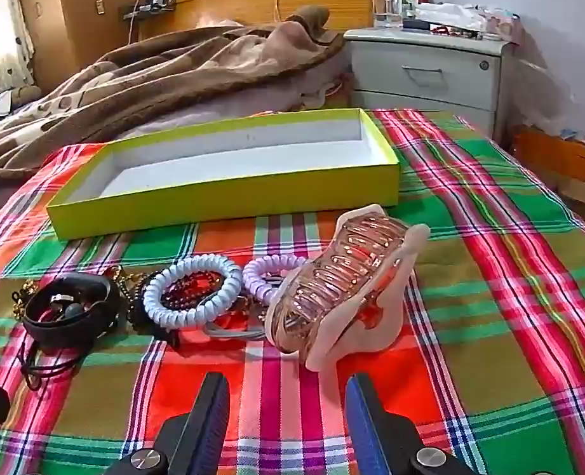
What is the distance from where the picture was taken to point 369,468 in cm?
7.8

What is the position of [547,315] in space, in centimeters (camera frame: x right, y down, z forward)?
(14.2, 3.8, 18.0)

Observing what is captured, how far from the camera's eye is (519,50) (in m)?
1.03

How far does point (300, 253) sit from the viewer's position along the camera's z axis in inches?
9.54

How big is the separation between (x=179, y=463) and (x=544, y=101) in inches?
50.09

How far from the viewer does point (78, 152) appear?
46.7 centimetres

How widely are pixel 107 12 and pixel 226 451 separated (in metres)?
2.30

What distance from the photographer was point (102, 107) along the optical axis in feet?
2.12

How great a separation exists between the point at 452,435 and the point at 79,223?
0.29 m

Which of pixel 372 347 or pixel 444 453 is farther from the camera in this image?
pixel 372 347

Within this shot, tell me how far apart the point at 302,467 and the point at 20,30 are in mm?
2860

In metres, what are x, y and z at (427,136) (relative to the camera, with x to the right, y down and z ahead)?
(0.145, -0.112, 0.395)

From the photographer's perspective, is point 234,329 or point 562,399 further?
point 234,329

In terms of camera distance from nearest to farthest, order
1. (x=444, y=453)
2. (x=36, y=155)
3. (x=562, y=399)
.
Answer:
1. (x=444, y=453)
2. (x=562, y=399)
3. (x=36, y=155)

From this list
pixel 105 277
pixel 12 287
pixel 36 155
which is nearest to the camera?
pixel 105 277

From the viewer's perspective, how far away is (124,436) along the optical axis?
0.462 ft

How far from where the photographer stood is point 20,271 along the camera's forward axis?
257mm

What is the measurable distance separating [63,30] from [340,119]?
2.03 m

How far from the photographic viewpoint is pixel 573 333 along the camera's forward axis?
0.17 m

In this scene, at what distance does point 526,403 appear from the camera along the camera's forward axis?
0.452ft

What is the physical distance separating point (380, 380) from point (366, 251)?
0.06 meters

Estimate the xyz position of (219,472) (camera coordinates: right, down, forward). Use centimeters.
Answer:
(-2.7, 8.7, 12.5)

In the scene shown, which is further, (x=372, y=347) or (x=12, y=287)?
(x=12, y=287)
